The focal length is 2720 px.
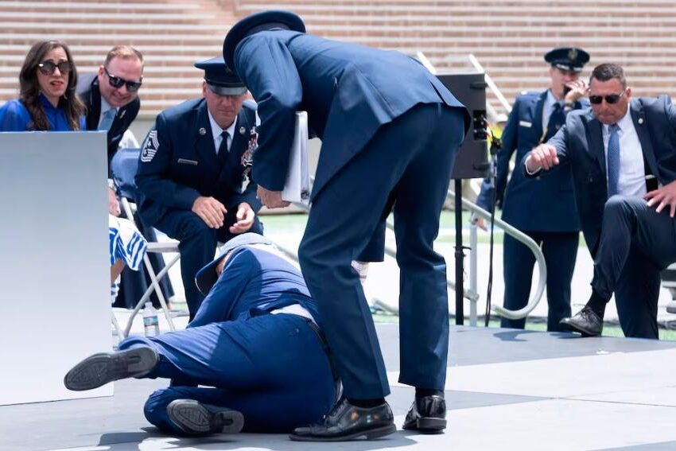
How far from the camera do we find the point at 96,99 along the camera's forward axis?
14483mm

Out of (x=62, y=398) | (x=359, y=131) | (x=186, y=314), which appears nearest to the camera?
(x=359, y=131)

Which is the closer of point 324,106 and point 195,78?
point 324,106

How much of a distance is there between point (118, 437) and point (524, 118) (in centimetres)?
774

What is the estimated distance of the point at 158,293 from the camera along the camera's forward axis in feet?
46.8

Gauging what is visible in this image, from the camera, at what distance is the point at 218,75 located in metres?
13.1

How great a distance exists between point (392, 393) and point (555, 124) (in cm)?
550

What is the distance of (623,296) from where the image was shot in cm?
1426

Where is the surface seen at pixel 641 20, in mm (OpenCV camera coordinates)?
(5384, -3641, 48200)

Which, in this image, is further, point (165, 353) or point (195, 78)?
point (195, 78)

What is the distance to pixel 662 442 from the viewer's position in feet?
28.1

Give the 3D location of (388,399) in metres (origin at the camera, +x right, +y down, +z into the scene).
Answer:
(0.20, 0.68, 10.58)

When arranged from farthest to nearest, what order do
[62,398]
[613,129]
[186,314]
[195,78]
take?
1. [195,78]
2. [186,314]
3. [613,129]
4. [62,398]

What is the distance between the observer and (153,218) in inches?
534

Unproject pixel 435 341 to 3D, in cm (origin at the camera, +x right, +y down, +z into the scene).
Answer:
(33, 39, 908)

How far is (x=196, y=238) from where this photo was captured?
13.1 m

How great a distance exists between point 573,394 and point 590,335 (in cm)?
324

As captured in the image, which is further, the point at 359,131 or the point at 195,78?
the point at 195,78

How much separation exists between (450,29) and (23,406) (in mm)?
35231

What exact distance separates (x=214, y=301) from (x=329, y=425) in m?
0.98

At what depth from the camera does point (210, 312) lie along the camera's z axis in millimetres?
9500

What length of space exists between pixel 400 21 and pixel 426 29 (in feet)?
1.64

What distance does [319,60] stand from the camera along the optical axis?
8.98 meters
